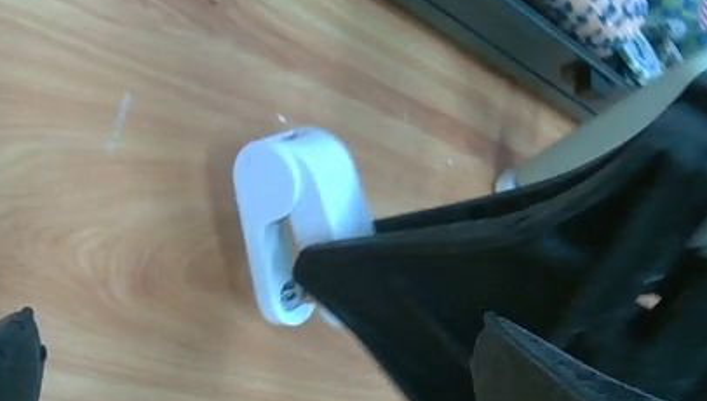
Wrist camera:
Input: Point (86, 217) is how far from the camera? (in centimeters) Just the number.
Output: 23.3
Input: How much farther from the viewer is point (693, 16) than point (258, 365)? (in centimeters) Just the number.
Output: 17.0
Input: Distance of point (258, 163) relative to point (693, 16)? (in centimeters) Just the number.
Output: 31.0
Input: Not the pixel distance, the real one: how far is point (258, 365) from point (86, 217)? (in centimeters) Just the number.
Output: 8.6
Input: Which one is less deep in the scene, point (267, 391) or point (617, 360)?
Output: point (617, 360)
